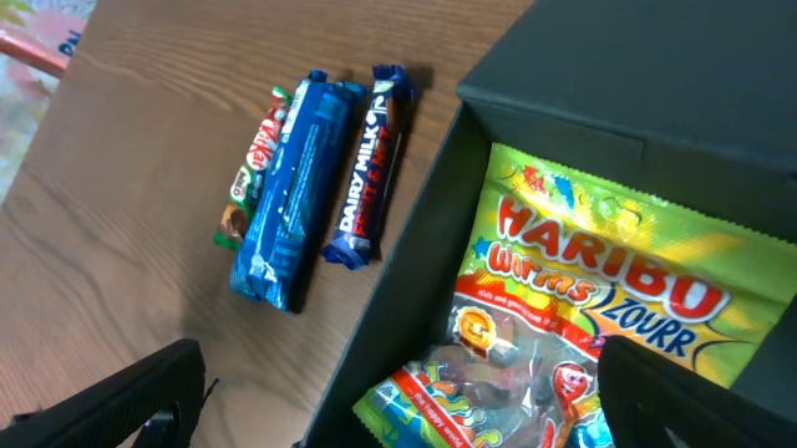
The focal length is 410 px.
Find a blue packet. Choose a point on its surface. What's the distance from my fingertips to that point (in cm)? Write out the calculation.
Where the fingertips would meet: at (394, 370), depth ~ 9.5 cm
Blue packet: at (325, 100), depth ~ 28.5 cm
Forward = object depth - fingertip depth = 28.5 - 9.5 = 19.0 cm
Right of the fingertips ~ -4.9 cm
Down from the fingertips ~ -12.1 cm
Straight-line distance = sqrt(forward**2 + right**2 + down**2) = sqrt(19.0**2 + (-4.9)**2 + (-12.1)**2) = 23.1 cm
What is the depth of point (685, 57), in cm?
16.1
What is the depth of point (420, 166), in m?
0.28
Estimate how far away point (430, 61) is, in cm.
29.6
